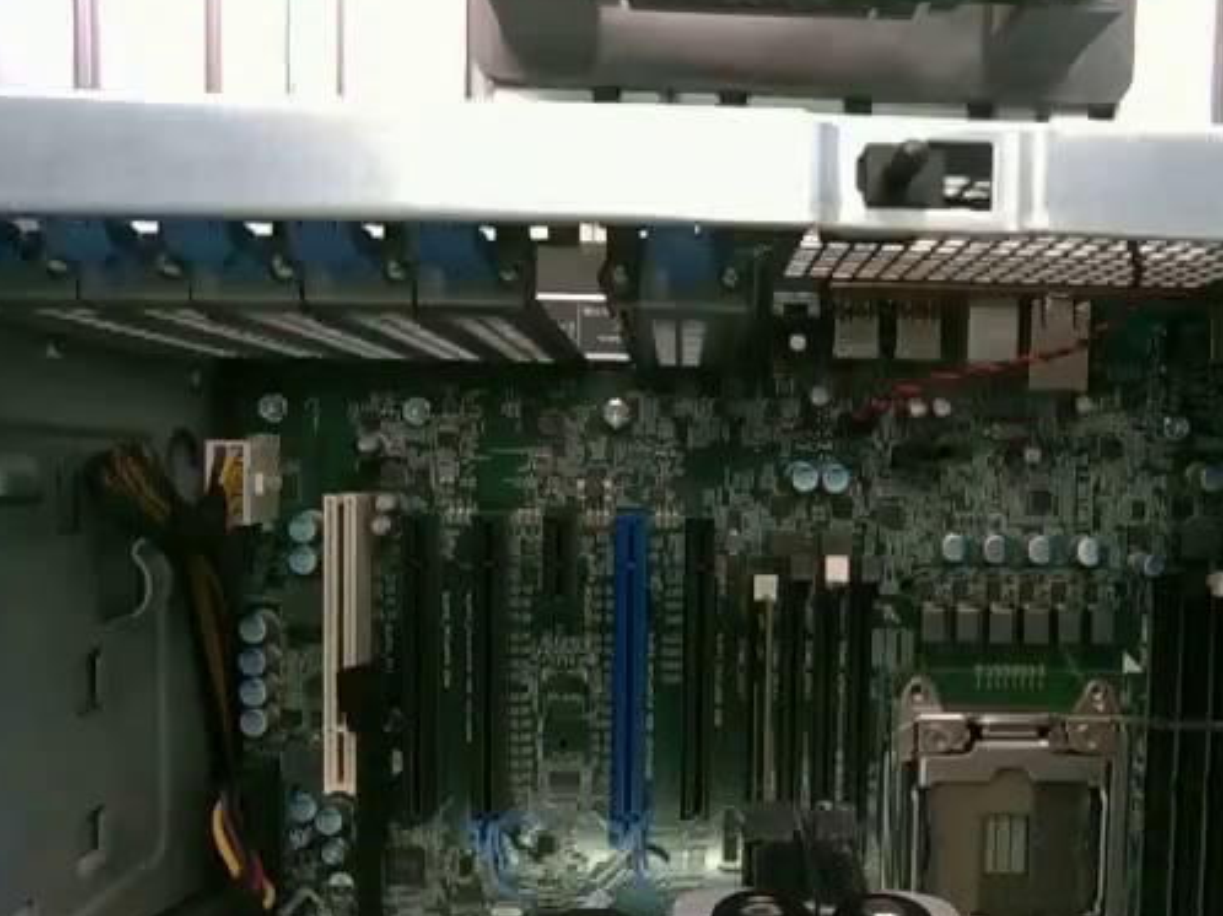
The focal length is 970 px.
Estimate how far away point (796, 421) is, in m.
0.290
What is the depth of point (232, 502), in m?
0.257
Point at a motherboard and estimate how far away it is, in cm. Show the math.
Position in the image: (573, 617)
Edge pixels: (241, 692), (1151, 613)
Span in the image = sqrt((1151 - 241)^2 + (692 - 613)^2) = 913 px
Physical span: about 27.3 cm
Distance from the camera = focal length * physical span / span in the image = 970 * 27.3 / 913 = 29.0 cm
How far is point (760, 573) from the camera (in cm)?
29.0
